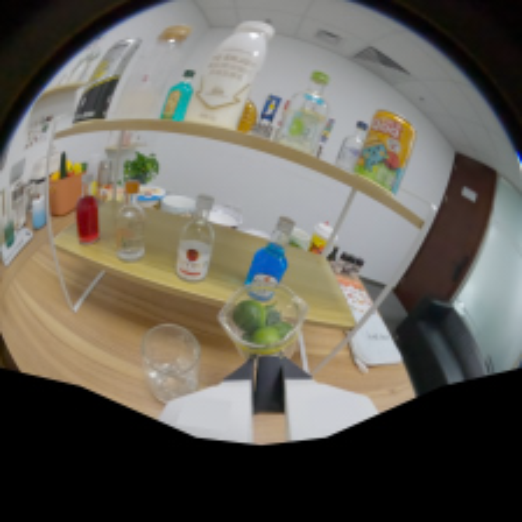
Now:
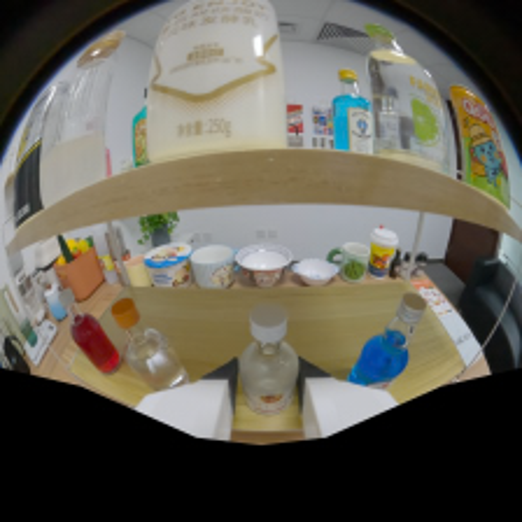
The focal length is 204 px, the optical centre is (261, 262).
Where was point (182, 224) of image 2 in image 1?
[159, 178]
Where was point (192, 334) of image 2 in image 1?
[153, 233]
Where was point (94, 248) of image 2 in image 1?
[85, 173]
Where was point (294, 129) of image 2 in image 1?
hidden
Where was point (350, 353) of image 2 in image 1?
hidden
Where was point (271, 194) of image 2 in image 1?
[216, 138]
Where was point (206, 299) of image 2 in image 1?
[168, 219]
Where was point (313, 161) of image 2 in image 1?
[228, 133]
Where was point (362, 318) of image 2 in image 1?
hidden
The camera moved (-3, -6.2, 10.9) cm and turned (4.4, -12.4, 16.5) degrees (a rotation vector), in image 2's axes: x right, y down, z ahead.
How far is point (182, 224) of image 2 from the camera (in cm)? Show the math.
Same point in image 1: (159, 178)
Lens distortion: too large to triangulate
Depth ≈ 198.0 cm
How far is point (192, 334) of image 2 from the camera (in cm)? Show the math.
Same point in image 1: (153, 233)
Lens distortion: too large to triangulate
Depth ≈ 21.0 cm
